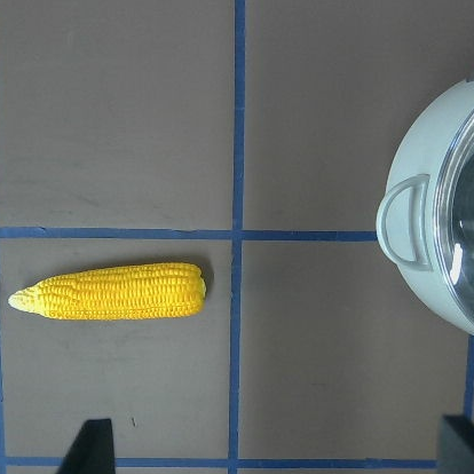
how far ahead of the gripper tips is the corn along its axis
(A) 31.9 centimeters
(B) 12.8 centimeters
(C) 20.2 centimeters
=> A
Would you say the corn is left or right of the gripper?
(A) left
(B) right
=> A
